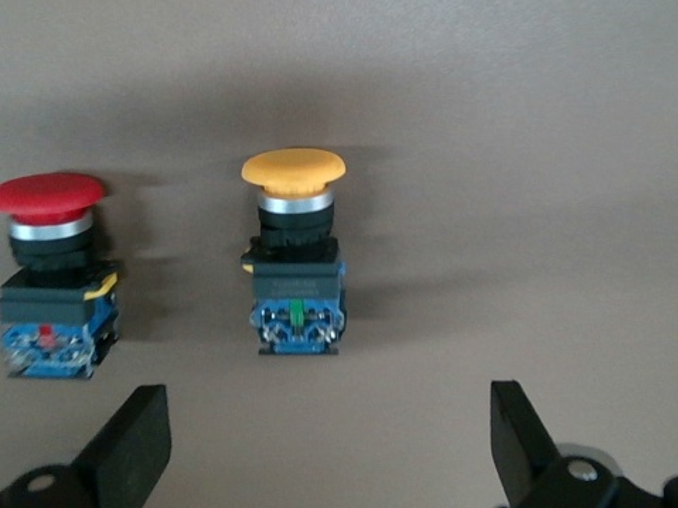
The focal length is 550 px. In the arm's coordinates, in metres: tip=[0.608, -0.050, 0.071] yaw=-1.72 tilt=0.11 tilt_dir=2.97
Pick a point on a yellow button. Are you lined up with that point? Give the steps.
Yellow button: at (296, 255)
Where the gripper would land: (336, 317)
Error right in the image: about -0.015 m
Error up in the image: about 0.025 m
Image right, in the arm's axes = (cos(yaw), sin(yaw)) = (cos(-1.72), sin(-1.72)) = (-0.149, -0.989)
Image up, in the arm's axes = (-sin(yaw), cos(yaw)) = (0.989, -0.149)
Move = error right * image right + error up * image up = -0.015 * (-0.149, -0.989) + 0.025 * (0.989, -0.149) = (0.027, 0.011) m
Target = tip + move = (0.608, -0.050) + (0.027, 0.011) = (0.635, -0.039) m
Length of the move = sqrt(0.027^2 + 0.011^2) = 0.029 m
Lined up (within 0.02 m)? 0.029 >= 0.02, so no
